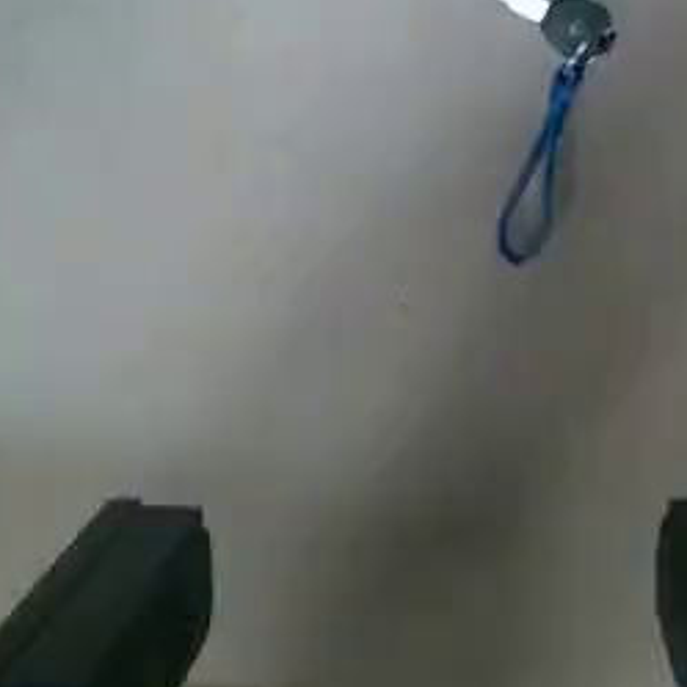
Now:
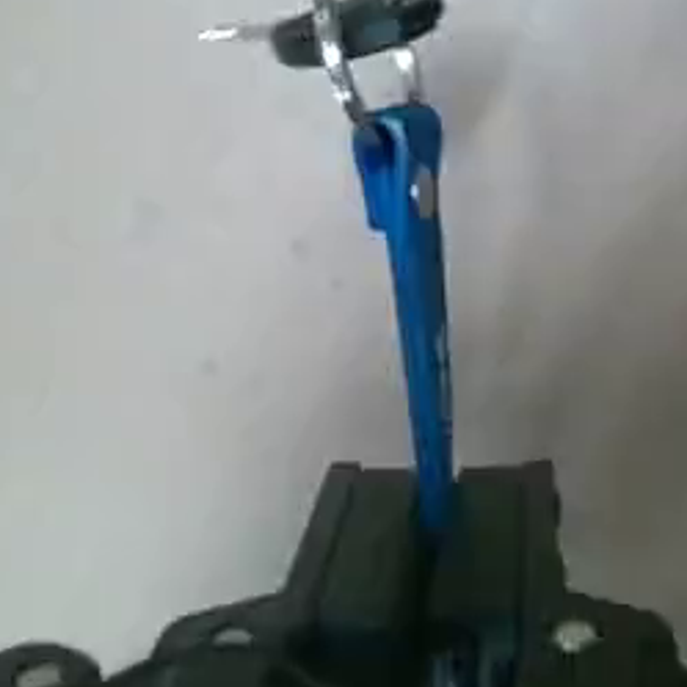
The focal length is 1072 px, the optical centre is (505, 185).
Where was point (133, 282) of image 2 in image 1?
[258, 177]
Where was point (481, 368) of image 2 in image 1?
[443, 252]
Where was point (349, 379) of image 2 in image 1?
[369, 248]
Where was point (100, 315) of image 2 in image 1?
[236, 193]
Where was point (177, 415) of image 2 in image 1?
[270, 253]
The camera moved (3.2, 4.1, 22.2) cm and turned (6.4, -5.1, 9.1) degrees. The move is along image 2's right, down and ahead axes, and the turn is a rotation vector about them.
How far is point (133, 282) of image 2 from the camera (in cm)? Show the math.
Match in image 1: (258, 177)
Lens distortion: small
With the camera's turn undone = (258, 177) rotated by (-6.4, 5.1, -9.1) degrees = (366, 327)
Disparity in x = 366 − 133 = 233 px
Pixels from centre = 366 − 505 = -139 px
Depth = (focal length × move right − pixels from centre × move ahead) / disparity = (1072 × 3.2 − (-139) × 22.2) / 233 = (3430.4 − (-3085.8)) / 233 = 6516.2 / 233 = 28.0 cm
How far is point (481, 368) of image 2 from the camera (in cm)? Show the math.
Match in image 1: (443, 252)
Lens distortion: small
With the camera's turn undone = (443, 252) rotated by (-6.4, 5.1, -9.1) degrees = (559, 375)
Disparity in x = 559 − 481 = 78 px
Pixels from centre = 559 − 505 = 54 px
Depth = (focal length × move right − pixels from centre × move ahead) / disparity = (1072 × 3.2 − 54 × 22.2) / 78 = (3430.4 − 1198.8) / 78 = 2231.6 / 78 = 28.6 cm
